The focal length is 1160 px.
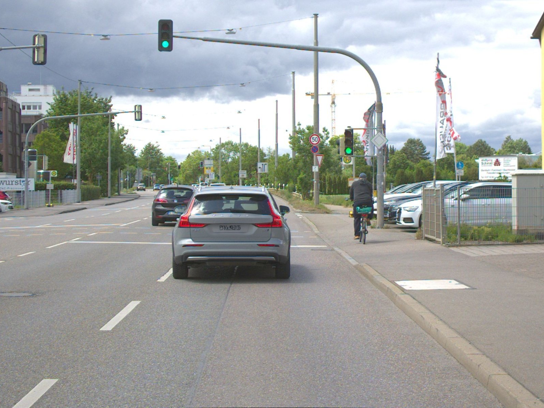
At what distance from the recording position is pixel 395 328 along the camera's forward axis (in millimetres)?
12725

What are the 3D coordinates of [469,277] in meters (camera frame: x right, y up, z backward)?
(3.03, -1.12, -17.87)

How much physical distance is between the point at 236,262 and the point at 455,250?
941 cm

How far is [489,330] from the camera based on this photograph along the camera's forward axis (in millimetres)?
11561

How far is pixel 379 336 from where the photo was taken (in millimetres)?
12044

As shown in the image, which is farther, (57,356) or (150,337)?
(150,337)

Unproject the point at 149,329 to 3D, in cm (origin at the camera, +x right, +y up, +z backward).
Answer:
(-132, -134, -1251)

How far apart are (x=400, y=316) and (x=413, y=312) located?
321 mm

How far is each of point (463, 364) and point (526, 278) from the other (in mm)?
8145

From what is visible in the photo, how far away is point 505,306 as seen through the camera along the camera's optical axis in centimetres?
1363

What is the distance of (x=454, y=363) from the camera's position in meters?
10.2

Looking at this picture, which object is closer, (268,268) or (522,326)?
(522,326)

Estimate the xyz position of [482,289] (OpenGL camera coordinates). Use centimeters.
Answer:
(286, -116, -1581)

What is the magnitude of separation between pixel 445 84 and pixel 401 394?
24883 mm

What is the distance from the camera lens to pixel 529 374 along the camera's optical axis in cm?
897

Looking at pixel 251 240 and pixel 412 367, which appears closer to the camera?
pixel 412 367

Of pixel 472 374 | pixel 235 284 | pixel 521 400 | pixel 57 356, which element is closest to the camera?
pixel 521 400

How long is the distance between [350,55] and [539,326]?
2534 centimetres

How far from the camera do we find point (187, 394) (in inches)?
345

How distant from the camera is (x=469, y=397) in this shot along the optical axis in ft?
28.4

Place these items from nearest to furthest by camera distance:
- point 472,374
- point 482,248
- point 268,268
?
point 472,374, point 268,268, point 482,248

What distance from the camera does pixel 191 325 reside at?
13.0m

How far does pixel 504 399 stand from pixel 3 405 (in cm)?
354
